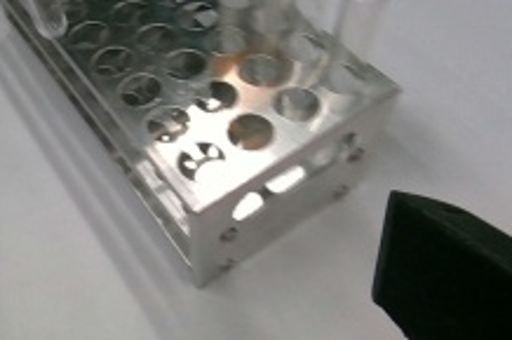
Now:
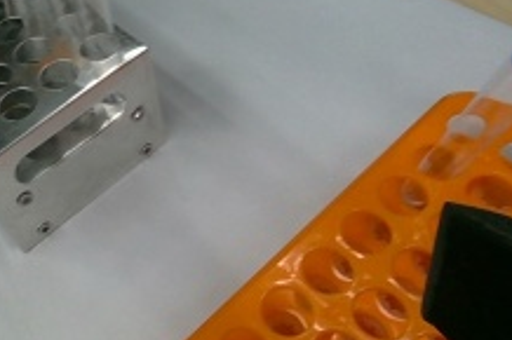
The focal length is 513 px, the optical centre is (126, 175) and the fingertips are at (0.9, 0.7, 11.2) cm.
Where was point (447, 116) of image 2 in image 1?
out of view
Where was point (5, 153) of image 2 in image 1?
[241, 188]
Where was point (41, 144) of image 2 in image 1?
[272, 179]
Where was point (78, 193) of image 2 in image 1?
[268, 232]
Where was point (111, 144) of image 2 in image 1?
[319, 184]
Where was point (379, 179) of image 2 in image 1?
out of view
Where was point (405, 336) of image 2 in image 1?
out of view
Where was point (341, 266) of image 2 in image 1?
out of view
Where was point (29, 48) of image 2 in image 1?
[254, 66]
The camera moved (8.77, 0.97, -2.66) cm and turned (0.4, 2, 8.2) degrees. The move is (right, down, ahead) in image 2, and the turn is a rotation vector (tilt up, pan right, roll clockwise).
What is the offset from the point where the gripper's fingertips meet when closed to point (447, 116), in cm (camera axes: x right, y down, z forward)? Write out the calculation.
Match in image 1: out of view, so can't triangulate
Estimated depth ~ 21.7 cm
Right of the camera = (x - centre x) * depth / focal length = (447 - 126) * 21.7 / 513 = 13.6 cm
Down from the camera = (y - centre y) * depth / focal length = (116 - 175) * 21.7 / 513 = -2.5 cm
From the fingertips = (right, down, depth) - fingertips = (13.6, -2.5, 21.7) - (0.9, 0.7, 11.2) = (12.7, -3.2, 10.5) cm
Would closing now pinch that exact spot? no
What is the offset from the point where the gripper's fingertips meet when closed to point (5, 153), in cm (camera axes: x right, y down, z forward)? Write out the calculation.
Match in image 1: (241, 188)
Lens distortion: small
With the camera's turn undone = (241, 188) rotated by (-0.4, -2, -8.2) degrees = (223, 176)
Disparity in x = 223 - 5 = 218 px
Pixels from centre = 223 - 126 = 97 px
Depth = (focal length * move right - pixels from centre * move ahead) / disparity = (513 * 8.77 - 97 * (-2.66)) / 218 = (4499.01 - (-258.02)) / 218 = 4757.03 / 218 = 21.8 cm
Right of the camera = (x - centre x) * depth / focal length = (5 - 126) * 21.8 / 513 = -5.1 cm
Down from the camera = (y - centre y) * depth / focal length = (153 - 175) * 21.8 / 513 = -0.9 cm
From the fingertips = (right, down, depth) - fingertips = (-5.1, -0.9, 21.8) - (0.9, 0.7, 11.2) = (-6.0, -1.6, 10.6) cm
Would closing now pinch that exact spot? no
